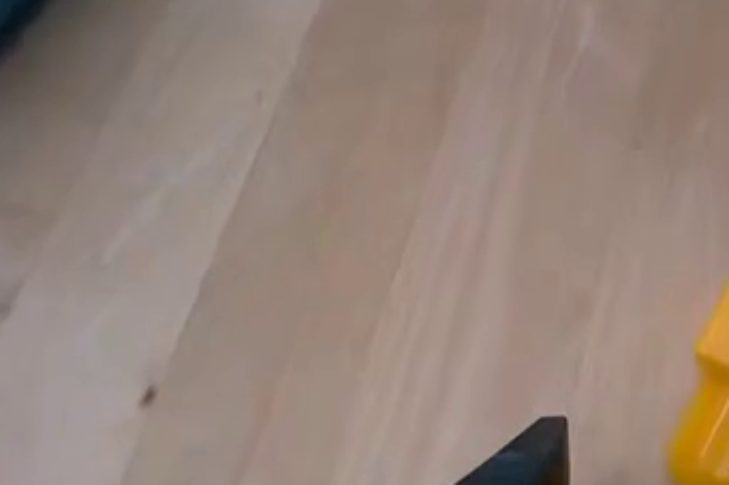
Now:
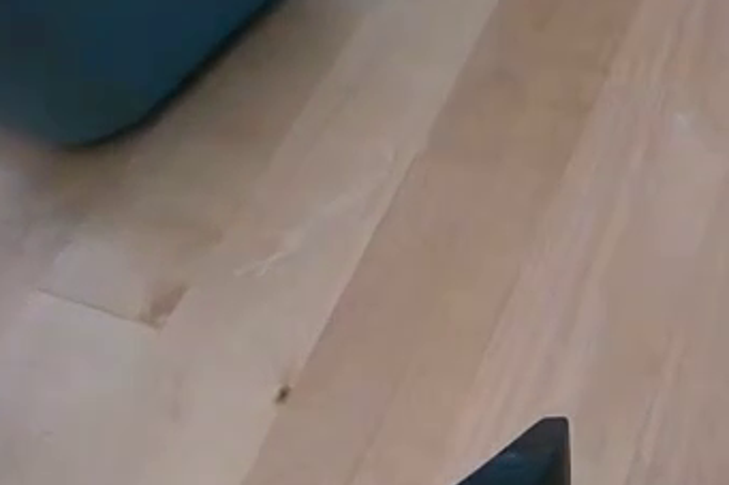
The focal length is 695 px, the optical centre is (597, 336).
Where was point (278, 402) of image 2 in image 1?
[144, 405]
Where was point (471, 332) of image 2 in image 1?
[362, 294]
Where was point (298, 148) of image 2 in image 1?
[140, 103]
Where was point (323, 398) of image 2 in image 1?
[196, 394]
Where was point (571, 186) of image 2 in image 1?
[465, 107]
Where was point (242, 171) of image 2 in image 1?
[77, 139]
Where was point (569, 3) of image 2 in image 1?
out of view
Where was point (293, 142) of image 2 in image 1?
[135, 96]
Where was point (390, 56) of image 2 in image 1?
out of view
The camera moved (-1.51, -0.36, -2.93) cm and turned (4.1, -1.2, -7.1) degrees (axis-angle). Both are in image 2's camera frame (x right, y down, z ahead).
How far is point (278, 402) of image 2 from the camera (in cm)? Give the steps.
Same point in image 1: (144, 405)
Lens distortion: small
Corrected for the turn = (144, 405) rotated by (-4.1, 1.2, 7.1) degrees = (153, 399)
Shift in x = 153 - 278 = -125 px
Pixels from centre = 153 - 597 = -444 px
Depth = (focal length × move right - pixels from centre × move ahead) / shift = (695 × (-1.51) - (-444) × (-2.93)) / (-125) = (-1049.45 - 1300.92) / (-125) = -2350.37 / (-125) = 18.8 cm
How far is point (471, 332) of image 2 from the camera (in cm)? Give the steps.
Same point in image 1: (362, 294)
Lens distortion: small
Corrected for the turn = (362, 294) rotated by (-4.1, 1.2, 7.1) degrees = (383, 316)
Shift in x = 383 - 471 = -88 px
Pixels from centre = 383 - 597 = -214 px
Depth = (focal length × move right - pixels from centre × move ahead) / shift = (695 × (-1.51) - (-214) × (-2.93)) / (-88) = (-1049.45 - 627.02) / (-88) = -1676.47 / (-88) = 19.1 cm
